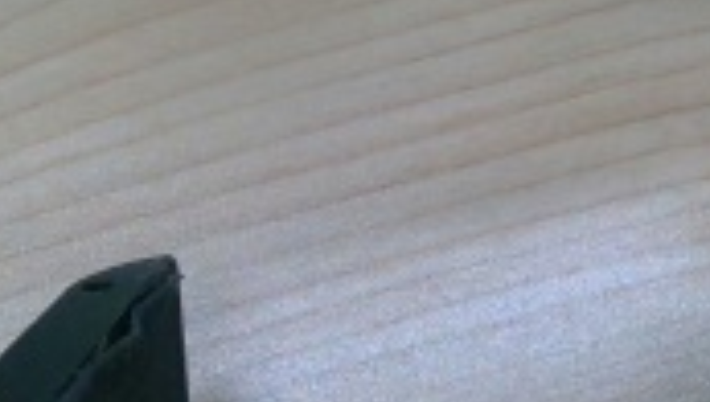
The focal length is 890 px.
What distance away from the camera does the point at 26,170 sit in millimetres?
125

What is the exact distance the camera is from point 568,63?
13.4 cm

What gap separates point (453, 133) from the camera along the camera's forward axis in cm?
12.7

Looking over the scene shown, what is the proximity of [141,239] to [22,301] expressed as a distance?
17mm

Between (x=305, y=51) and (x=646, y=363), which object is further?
(x=305, y=51)

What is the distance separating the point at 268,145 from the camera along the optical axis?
0.416 feet

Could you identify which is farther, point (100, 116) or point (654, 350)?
point (100, 116)

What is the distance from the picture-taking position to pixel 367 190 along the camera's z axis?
0.12m

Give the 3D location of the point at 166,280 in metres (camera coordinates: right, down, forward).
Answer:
(-0.018, 0.008, 0.086)

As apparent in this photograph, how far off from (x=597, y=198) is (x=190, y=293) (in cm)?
5.6

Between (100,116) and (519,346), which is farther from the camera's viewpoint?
(100,116)

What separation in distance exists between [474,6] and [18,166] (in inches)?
2.83

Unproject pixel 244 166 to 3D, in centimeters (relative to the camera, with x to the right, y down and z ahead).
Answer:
(-1.5, -0.5, 12.5)

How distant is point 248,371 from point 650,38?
0.08 meters

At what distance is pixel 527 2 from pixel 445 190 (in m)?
0.04

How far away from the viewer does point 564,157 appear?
0.408 feet

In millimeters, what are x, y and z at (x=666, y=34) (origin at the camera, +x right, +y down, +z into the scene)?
(48, -25, 137)

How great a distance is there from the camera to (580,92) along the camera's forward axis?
0.13 meters

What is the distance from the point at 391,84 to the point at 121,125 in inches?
1.56

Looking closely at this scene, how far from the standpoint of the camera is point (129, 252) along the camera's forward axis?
118 mm

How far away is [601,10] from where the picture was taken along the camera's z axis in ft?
0.46
